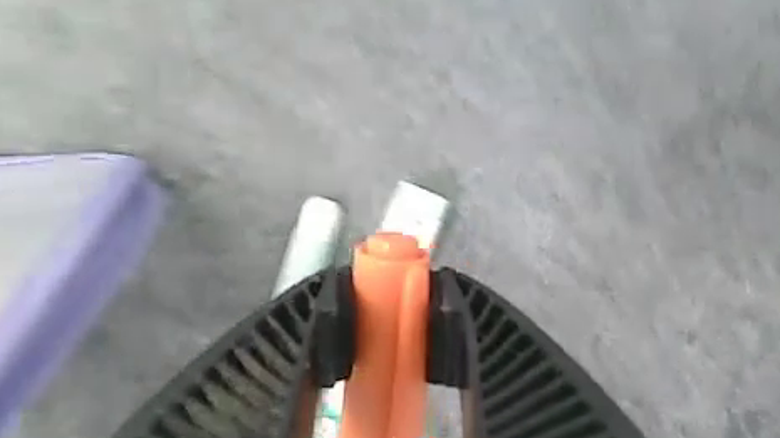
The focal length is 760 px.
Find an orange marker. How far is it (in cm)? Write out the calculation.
Location: (383, 420)
Edge pixels: (345, 398), (425, 405)
Size in the image = √((425 - 345)² + (405 - 398)²) = 80 px
Real size ≈ 1.4 cm
Distance from the camera = focal length · real size / size in the image = 760 · 1.4 / 80 = 13.3 cm
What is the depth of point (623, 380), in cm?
26.6
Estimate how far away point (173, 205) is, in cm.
30.6
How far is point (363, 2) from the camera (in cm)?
30.6
